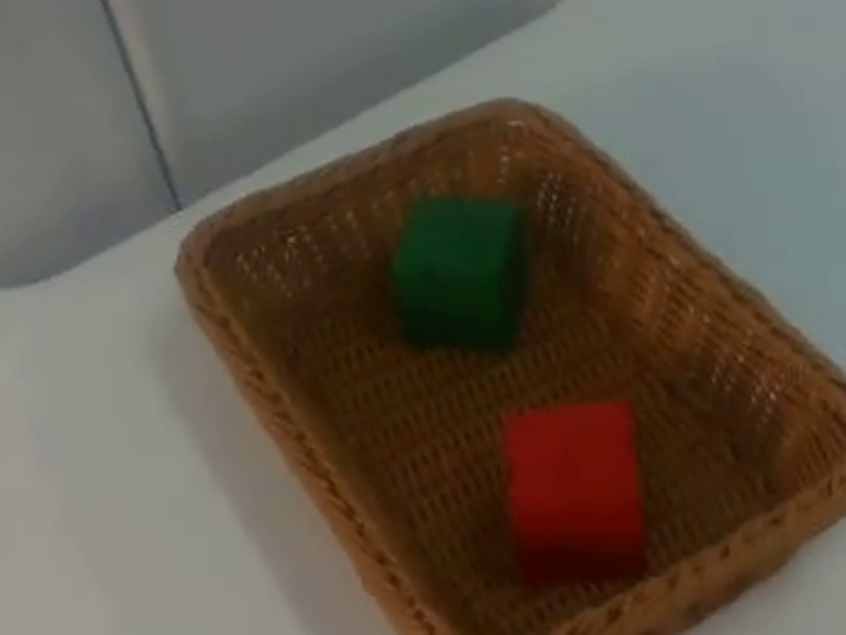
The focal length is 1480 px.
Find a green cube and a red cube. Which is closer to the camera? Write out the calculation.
Green cube: pixel (459, 262), depth ≈ 63.6 cm
Red cube: pixel (573, 476), depth ≈ 54.6 cm
Comparison: 54.6 < 63.6
Answer: red cube
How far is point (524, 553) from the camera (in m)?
0.560
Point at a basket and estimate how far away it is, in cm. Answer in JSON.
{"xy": [762, 449], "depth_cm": 60.3}
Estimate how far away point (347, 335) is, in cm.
68.3
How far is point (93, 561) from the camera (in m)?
0.619
